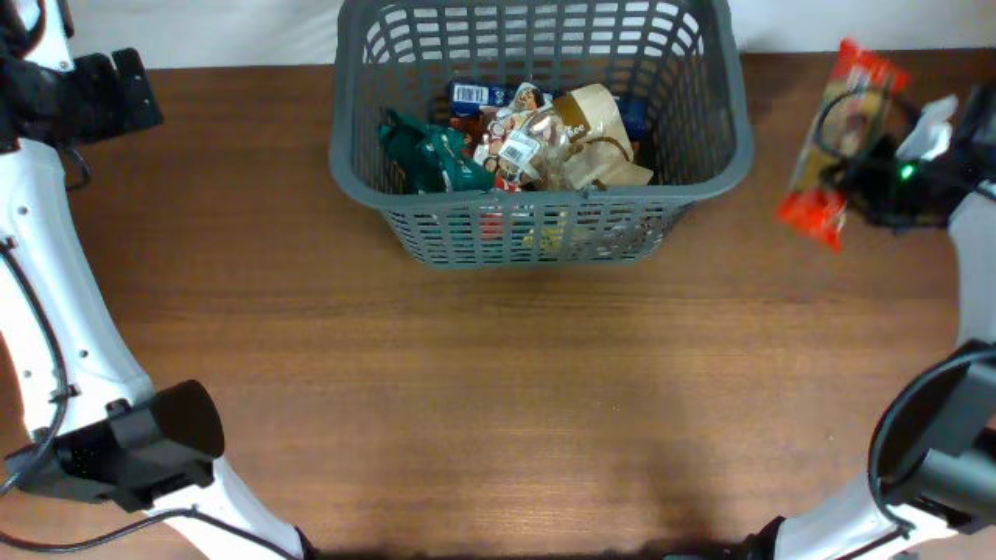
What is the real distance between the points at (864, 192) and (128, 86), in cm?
71.8
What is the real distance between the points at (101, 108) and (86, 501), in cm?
32.3
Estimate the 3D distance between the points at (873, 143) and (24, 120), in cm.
74.3
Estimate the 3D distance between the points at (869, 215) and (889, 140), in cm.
8.3
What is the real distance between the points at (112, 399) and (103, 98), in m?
0.295
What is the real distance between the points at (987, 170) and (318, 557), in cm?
68.6
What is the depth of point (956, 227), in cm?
58.4
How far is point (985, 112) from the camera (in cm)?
64.4
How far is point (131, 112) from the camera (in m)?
0.617
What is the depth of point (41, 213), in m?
0.436
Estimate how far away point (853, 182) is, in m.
0.732
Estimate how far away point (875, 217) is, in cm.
77.3
